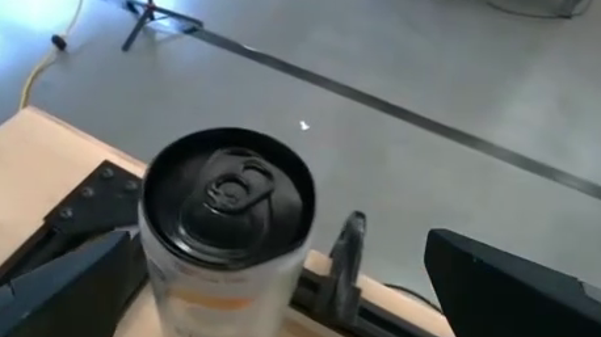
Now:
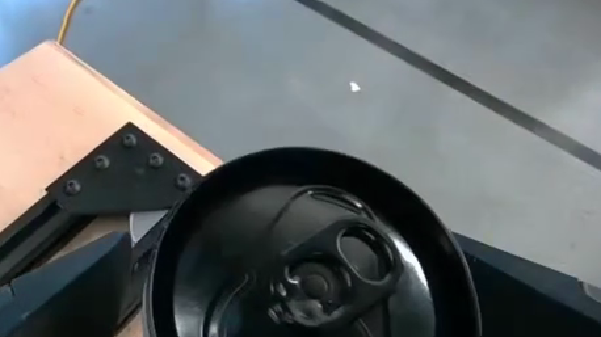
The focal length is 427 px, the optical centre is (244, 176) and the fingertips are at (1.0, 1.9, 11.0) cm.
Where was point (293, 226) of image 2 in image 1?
[215, 167]
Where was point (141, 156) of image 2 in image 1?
[118, 184]
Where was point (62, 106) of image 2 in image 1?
[47, 156]
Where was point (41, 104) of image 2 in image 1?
[30, 156]
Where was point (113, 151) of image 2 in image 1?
[95, 183]
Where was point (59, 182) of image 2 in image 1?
[54, 212]
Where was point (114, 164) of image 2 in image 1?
[97, 193]
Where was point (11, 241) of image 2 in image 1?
[17, 265]
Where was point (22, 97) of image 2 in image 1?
[13, 153]
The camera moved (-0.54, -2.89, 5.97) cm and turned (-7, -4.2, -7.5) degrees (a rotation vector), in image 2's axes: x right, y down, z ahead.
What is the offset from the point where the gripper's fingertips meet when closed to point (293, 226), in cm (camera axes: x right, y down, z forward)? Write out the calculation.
Same point in image 1: (215, 167)
Lens distortion: small
With the camera's turn undone = (215, 167) rotated by (7, 4.2, 7.5) degrees = (251, 113)
Parallax in y = 113 − 226 = -113 px
Pixels from centre = 113 − 176 = -63 px
Depth = (focal length × move down − pixels from centre × move ahead) / parallax = (427 × (-2.89) − (-63) × 5.97) / (-113) = (-1234.03 − (-376.11)) / (-113) = -857.92 / (-113) = 7.6 cm
Right of the camera = (x − centre x) × depth / focal length = (293 − 244) × 7.6 / 427 = 0.9 cm
Down from the camera = (y − centre y) × depth / focal length = (226 − 176) × 7.6 / 427 = 0.9 cm
Offset = (right, down, depth) − fingertips = (0.9, 0.9, 7.6) − (1.0, 1.9, 11.0) = (-0.1, -1.0, -3.4) cm
Between the fingers? no
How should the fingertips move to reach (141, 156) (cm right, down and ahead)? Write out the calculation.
Same point in image 1: (118, 184)
Lens distortion: small
With the camera's turn undone = (118, 184) rotated by (7, 4.2, 7.5) degrees = (154, 118)
Parallax in y = 118 − 156 = -38 px
Pixels from centre = 118 − 176 = -58 px
Depth = (focal length × move down − pixels from centre × move ahead) / parallax = (427 × (-2.89) − (-58) × 5.97) / (-38) = (-1234.03 − (-346.26)) / (-38) = -887.77 / (-38) = 23.4 cm
Right of the camera = (x − centre x) × depth / focal length = (141 − 244) × 23.4 / 427 = -5.6 cm
Down from the camera = (y − centre y) × depth / focal length = (156 − 176) × 23.4 / 427 = -1.1 cm
Offset = (right, down, depth) − fingertips = (-5.6, -1.1, 23.4) − (1.0, 1.9, 11.0) = (-6.6, -3.0, 12.4) cm
Between the fingers? no
